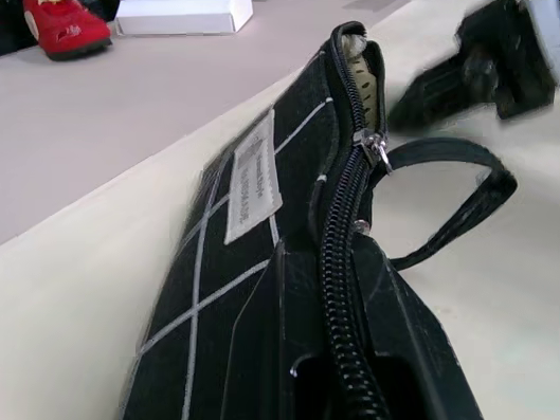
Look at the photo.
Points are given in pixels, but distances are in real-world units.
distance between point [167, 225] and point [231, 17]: 15.5 inches
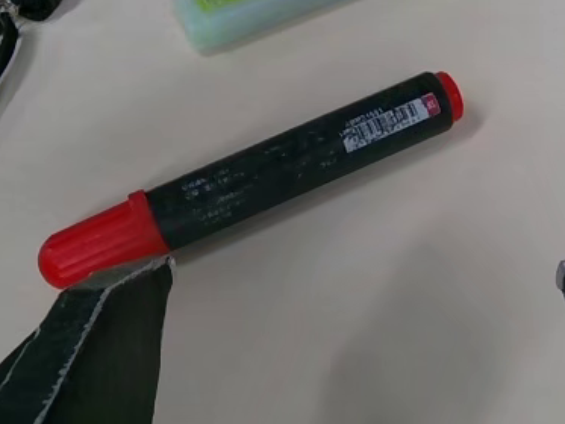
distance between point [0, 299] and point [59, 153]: 2.0 inches
